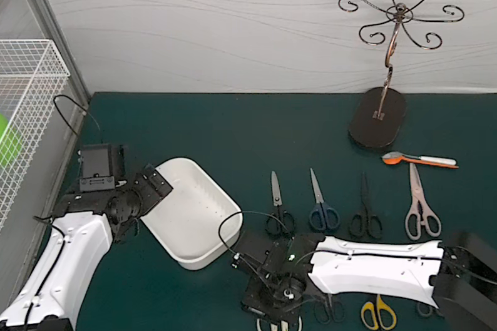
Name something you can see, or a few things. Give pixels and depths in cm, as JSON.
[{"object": "brown metal hook stand", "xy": [370, 126], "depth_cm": 117.0}]
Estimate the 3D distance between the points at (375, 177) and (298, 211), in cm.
20.6
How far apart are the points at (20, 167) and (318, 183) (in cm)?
61.1
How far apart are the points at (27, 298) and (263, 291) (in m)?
0.38
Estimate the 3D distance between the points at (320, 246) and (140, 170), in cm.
37.4
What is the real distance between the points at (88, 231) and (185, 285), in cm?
40.6
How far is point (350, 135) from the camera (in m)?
1.14
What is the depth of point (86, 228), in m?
0.56
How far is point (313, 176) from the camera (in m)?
1.08
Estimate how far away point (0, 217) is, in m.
0.63
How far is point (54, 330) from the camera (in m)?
0.42
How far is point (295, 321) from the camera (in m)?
0.77
